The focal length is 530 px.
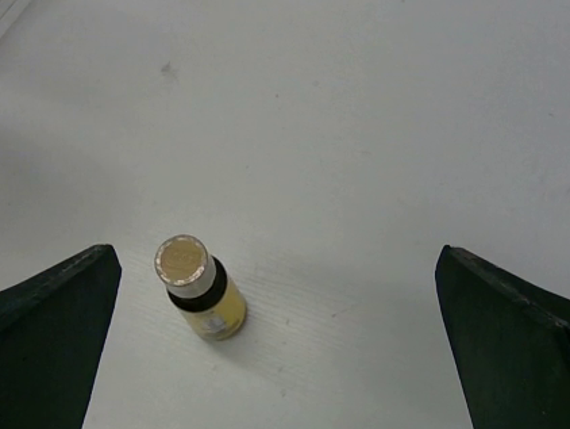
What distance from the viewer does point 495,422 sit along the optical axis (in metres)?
0.112

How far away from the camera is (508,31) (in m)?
0.500

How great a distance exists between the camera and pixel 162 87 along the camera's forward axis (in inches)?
19.12

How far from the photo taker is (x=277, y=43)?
0.501 meters

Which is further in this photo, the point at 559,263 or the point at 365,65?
the point at 365,65

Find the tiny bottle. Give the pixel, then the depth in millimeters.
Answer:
(195,290), 282 millimeters

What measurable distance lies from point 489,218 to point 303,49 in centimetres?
22.7

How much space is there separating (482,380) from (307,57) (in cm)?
42.0

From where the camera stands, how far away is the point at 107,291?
5.58 inches

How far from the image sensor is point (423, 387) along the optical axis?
1.288 feet

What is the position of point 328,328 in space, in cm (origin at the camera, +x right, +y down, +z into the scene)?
(3.3, 8.5, 40.8)

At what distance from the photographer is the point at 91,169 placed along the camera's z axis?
1.502 ft

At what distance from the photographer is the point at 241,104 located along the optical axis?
0.478m

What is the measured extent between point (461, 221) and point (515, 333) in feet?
1.150

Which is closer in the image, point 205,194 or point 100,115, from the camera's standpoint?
point 205,194

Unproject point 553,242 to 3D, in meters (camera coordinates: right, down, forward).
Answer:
(0.213, 0.022, 0.428)

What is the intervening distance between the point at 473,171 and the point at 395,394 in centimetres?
19.3

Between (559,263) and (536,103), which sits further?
(536,103)
